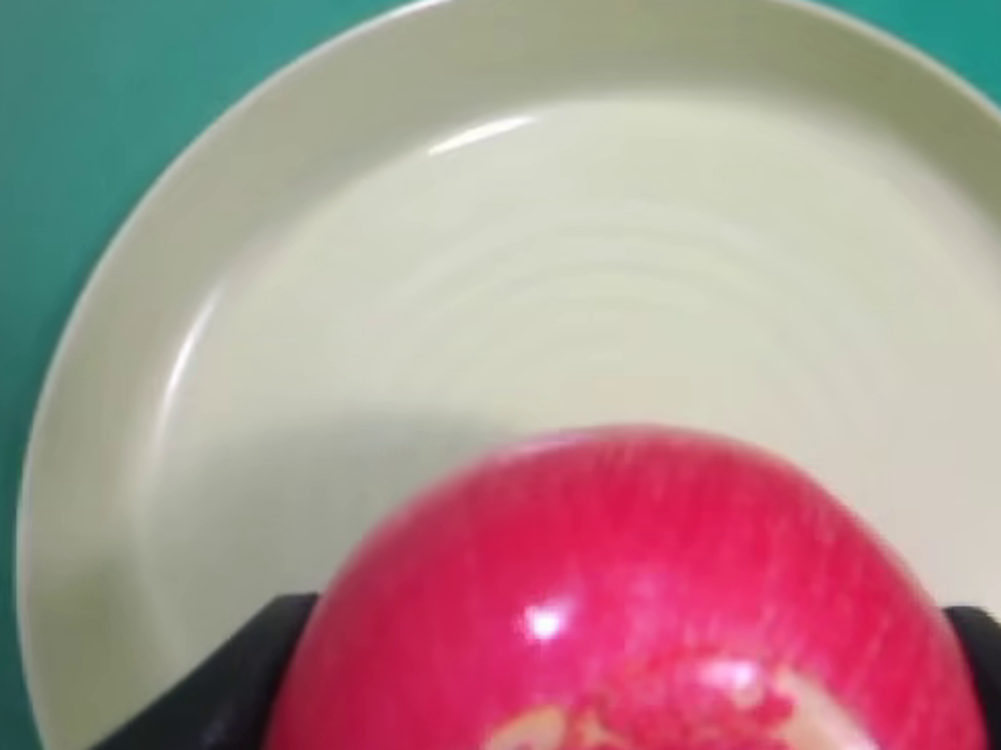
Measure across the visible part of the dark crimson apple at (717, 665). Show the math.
Physical size ≈ 5.9 cm
Edge pixels: (292, 665), (962, 665)
Size in pixels = 962 − 292 = 670 px
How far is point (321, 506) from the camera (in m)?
0.168
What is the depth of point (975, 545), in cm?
16.4
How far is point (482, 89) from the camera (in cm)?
18.0
